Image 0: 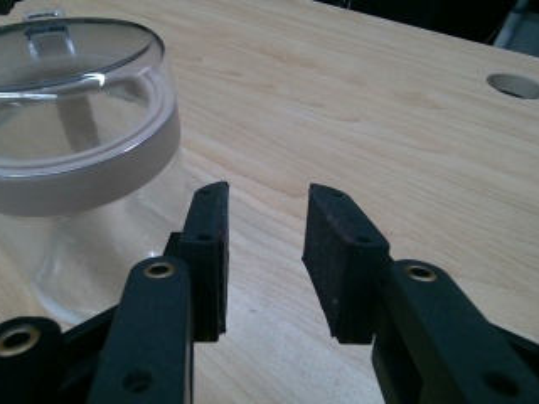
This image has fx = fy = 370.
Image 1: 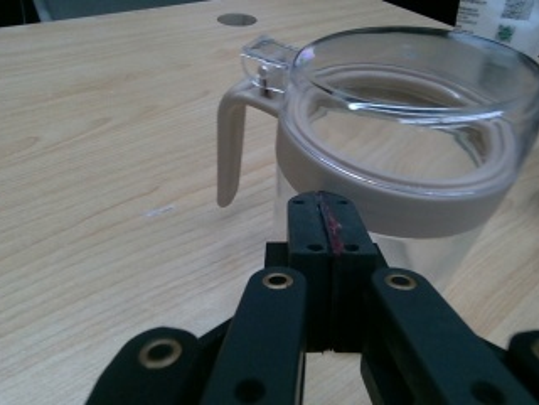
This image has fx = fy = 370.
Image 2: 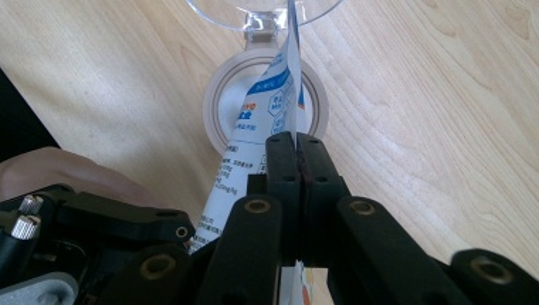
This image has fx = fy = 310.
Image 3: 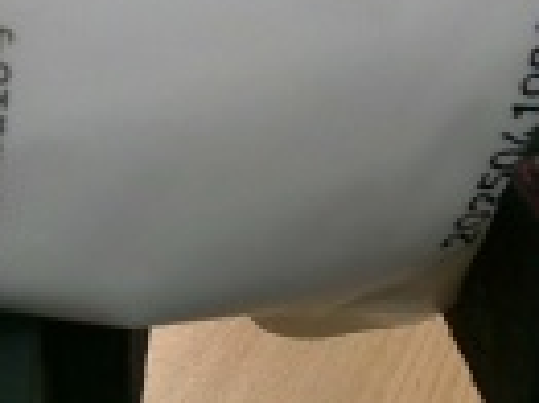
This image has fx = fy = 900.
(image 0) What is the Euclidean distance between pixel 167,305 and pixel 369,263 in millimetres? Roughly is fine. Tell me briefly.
Pixel 167,305 and pixel 369,263 sit about 41 millimetres from each other.

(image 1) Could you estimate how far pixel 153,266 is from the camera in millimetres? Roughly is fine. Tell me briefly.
The camera's distance to pixel 153,266 comes out to 186 millimetres.

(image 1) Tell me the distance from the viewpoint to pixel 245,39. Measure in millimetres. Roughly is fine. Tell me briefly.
By my estimate, pixel 245,39 is 410 millimetres from the camera.

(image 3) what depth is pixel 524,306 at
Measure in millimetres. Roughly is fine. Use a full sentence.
Relative to the camera, pixel 524,306 sits at a depth of 79 millimetres.

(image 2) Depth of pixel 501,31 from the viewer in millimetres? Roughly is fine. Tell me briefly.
The range from the camera to pixel 501,31 is 303 millimetres.

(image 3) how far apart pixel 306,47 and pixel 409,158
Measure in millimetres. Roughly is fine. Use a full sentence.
In the real scene, pixel 306,47 and pixel 409,158 are separated by 12 millimetres, point to point.

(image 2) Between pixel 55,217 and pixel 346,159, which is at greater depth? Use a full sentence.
Of pixel 55,217 and pixel 346,159, the more distant from the viewpoint is pixel 346,159.

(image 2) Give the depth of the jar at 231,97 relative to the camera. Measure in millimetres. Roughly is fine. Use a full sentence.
From the lens, the jar at 231,97 is about 191 millimetres away.

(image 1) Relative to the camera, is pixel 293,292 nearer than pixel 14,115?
Yes

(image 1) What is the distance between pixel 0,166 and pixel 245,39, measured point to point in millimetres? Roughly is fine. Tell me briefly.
Pixel 0,166 and pixel 245,39 are 276 millimetres apart.

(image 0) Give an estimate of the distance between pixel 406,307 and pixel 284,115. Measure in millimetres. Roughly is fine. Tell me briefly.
The estimated distance from pixel 284,115 to pixel 406,307 is 246 millimetres.

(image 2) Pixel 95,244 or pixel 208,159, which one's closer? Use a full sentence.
Pixel 208,159 and pixel 95,244 differ in depth, and the closer of them is pixel 95,244.

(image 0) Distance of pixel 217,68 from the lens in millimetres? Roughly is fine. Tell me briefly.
Pixel 217,68 sits 344 millimetres from the camera.

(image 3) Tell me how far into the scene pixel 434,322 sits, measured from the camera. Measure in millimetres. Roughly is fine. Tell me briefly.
Looking through the camera, pixel 434,322 is about 214 millimetres away.

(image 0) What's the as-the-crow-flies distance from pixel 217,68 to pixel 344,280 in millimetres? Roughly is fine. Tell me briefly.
The estimated distance from pixel 344,280 to pixel 217,68 is 309 millimetres.

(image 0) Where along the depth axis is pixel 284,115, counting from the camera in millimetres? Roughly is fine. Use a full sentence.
Seen from the camera, pixel 284,115 lies at a depth of 294 millimetres.

